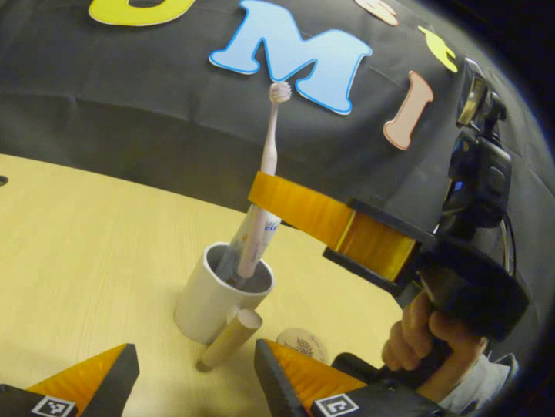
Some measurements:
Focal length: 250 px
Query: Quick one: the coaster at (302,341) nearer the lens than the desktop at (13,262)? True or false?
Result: false
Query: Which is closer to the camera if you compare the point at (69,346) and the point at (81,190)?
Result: I'd say the point at (69,346).
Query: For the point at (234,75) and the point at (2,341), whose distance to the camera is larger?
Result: That's the point at (234,75).
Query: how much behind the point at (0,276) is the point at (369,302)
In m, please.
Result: 0.426 metres more distance.
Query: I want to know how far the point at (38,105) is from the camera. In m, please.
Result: It's 0.336 metres away.
